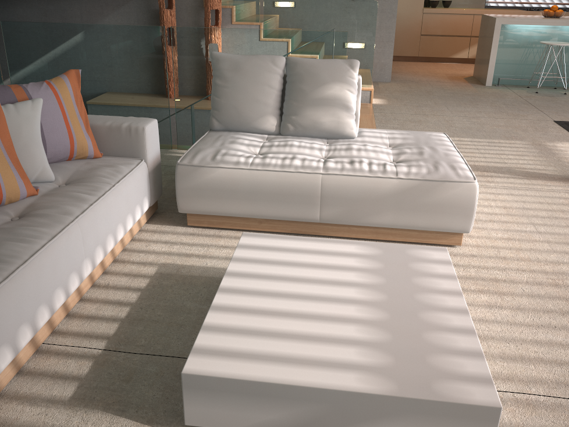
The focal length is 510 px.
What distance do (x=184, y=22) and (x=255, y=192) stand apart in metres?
3.77

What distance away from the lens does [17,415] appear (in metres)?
1.71

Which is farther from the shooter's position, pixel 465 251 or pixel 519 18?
pixel 519 18

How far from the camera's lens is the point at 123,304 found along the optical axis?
225 centimetres

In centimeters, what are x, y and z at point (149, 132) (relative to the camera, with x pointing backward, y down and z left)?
(-278, -44, 74)

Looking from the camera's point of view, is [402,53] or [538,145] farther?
[402,53]

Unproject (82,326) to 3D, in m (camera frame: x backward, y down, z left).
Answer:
(-2.12, 0.45, 0.82)

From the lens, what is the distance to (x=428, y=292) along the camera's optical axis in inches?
76.1

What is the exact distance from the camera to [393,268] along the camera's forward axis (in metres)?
2.09

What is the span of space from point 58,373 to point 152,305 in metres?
0.48

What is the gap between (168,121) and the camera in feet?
13.4

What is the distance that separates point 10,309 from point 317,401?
103 cm

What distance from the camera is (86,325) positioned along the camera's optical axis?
2122mm

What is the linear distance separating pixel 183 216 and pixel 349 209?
39.5 inches

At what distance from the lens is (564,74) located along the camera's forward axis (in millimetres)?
6511

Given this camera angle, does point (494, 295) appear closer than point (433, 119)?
Yes

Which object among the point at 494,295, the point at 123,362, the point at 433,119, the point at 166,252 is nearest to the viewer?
the point at 123,362

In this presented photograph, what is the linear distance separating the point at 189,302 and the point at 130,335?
0.29 m

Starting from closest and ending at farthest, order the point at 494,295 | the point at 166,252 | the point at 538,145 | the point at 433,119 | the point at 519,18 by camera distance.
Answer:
the point at 494,295, the point at 166,252, the point at 538,145, the point at 433,119, the point at 519,18

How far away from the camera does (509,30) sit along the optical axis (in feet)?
22.2

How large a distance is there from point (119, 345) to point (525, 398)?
1475mm

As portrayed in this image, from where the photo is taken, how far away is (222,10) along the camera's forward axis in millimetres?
5611

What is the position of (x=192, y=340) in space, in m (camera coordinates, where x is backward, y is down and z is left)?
(-2.05, 0.49, 0.36)
